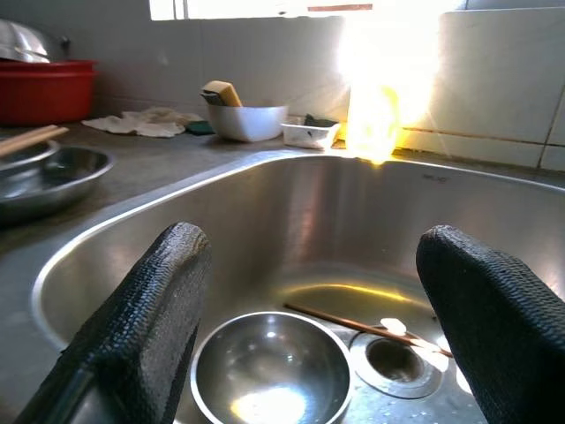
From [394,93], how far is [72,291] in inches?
17.09

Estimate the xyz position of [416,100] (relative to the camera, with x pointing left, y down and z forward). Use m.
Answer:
(-0.192, -0.155, 0.515)

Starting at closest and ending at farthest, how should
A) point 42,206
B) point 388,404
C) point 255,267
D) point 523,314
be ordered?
1. point 523,314
2. point 42,206
3. point 388,404
4. point 255,267

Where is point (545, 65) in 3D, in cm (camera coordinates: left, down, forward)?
(-31.2, -17.0, 42.6)

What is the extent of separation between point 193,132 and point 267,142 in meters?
0.142

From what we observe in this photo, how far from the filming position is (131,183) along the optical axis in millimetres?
366

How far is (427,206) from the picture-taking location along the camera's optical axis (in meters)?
0.491

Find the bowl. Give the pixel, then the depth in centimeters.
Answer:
(272, 366), 36.2 centimeters

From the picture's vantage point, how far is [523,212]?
1.387 ft

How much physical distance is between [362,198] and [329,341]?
22.1cm

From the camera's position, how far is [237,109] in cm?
52.5

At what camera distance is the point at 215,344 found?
0.358 metres

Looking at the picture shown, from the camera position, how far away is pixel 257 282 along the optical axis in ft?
1.560

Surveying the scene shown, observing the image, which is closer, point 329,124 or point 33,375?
point 33,375

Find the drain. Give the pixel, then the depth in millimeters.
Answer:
[398,362], 420 millimeters

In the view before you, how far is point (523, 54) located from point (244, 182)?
14.57 inches

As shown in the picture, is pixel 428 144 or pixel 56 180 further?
pixel 428 144

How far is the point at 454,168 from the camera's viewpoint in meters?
0.465

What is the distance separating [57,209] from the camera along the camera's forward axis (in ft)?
0.921
